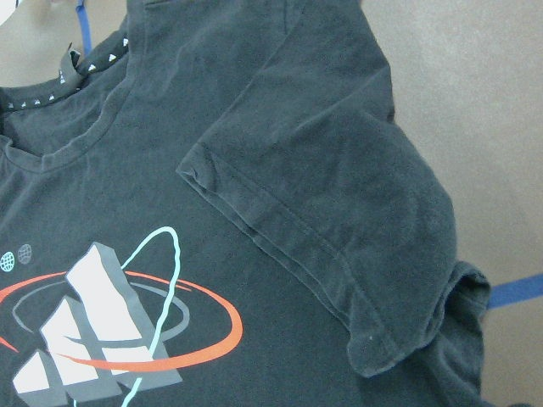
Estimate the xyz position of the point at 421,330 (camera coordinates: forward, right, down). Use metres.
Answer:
(0.172, 0.065, 0.056)

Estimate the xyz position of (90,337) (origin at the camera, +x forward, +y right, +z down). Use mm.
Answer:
(293, -136, 102)

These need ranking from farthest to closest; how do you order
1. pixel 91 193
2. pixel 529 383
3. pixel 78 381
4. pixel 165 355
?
pixel 91 193 → pixel 78 381 → pixel 165 355 → pixel 529 383

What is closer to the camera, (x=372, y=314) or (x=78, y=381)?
(x=372, y=314)

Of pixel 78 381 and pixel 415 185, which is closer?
pixel 415 185

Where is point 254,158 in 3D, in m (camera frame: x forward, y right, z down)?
(0.246, -0.011, -0.027)

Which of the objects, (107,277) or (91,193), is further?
(91,193)

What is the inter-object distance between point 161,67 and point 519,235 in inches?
10.75

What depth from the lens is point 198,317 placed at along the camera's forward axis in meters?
0.258

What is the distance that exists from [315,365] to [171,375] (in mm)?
100

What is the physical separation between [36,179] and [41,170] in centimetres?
1.0

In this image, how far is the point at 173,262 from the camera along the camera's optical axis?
27.5 centimetres

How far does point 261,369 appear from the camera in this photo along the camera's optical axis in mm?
233

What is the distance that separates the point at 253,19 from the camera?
0.926 ft

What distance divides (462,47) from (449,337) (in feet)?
0.520

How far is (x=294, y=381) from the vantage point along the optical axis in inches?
8.78

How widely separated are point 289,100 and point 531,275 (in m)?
0.160

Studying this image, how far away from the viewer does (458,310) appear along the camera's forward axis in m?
0.189

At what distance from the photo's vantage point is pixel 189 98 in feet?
0.971

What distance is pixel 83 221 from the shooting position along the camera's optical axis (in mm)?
318

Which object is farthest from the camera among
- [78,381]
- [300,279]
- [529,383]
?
[78,381]

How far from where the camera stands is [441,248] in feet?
0.578

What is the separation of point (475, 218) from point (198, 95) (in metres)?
0.204
